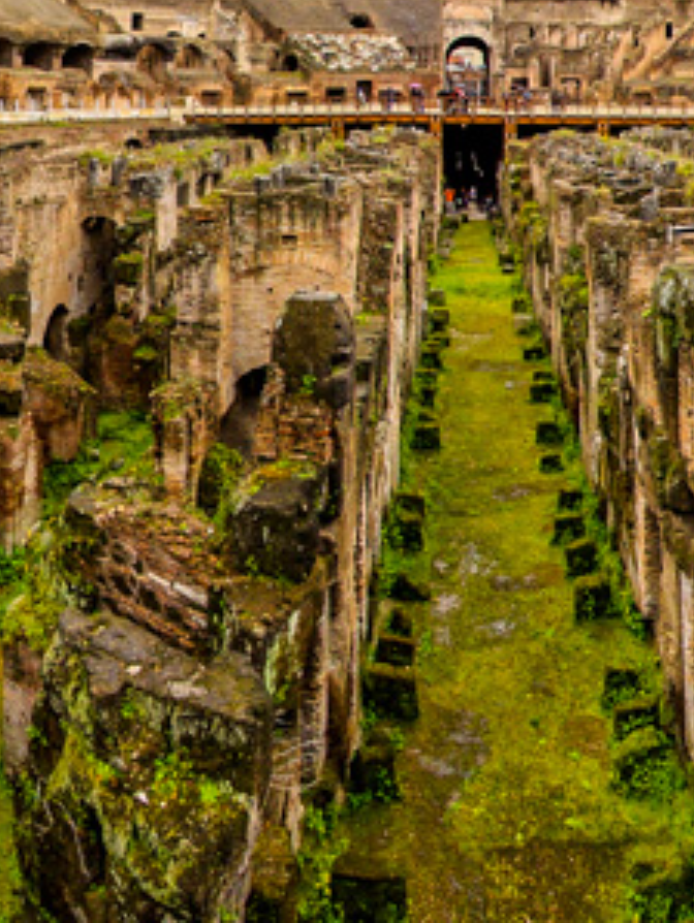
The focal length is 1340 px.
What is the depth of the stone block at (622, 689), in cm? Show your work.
Edges: (610, 668), (610, 710)
True size ≈ 31.3 cm
Size in the image = 710 - 668 = 42 px
Distance = focal length * true size / size in the image = 1340 * 31.3 / 42 = 998.6 cm
